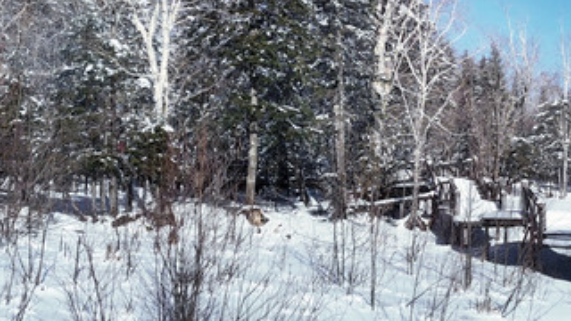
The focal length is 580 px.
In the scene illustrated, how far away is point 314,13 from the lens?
20.9m

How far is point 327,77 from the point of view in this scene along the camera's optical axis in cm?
2162

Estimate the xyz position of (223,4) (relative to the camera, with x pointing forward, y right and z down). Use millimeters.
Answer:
(19803, -2074, -5351)

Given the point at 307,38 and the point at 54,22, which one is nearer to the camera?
the point at 307,38

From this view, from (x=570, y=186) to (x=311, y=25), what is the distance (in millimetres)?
30690

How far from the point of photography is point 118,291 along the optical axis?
23.8ft

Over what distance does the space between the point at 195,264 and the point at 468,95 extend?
24.5m

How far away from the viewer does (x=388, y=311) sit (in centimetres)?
794

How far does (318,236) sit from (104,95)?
7699mm

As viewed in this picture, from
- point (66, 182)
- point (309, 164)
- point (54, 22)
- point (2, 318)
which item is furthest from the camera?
point (54, 22)

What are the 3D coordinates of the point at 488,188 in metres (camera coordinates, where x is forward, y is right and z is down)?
(23.09, 8.15, 1.09)

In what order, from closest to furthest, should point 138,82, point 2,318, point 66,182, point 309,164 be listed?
point 2,318 < point 66,182 < point 138,82 < point 309,164

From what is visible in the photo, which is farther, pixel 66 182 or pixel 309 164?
pixel 309 164

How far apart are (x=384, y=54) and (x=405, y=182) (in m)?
4.93

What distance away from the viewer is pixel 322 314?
7264 mm

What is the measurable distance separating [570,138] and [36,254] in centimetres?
3426

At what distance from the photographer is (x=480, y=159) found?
2372cm

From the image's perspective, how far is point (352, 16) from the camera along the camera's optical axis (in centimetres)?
2316

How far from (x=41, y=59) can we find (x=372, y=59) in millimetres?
14801

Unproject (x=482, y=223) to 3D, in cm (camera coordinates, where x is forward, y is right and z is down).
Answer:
(1583, 542, 172)

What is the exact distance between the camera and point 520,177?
29.6 meters

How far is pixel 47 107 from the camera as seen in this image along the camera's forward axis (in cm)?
1570
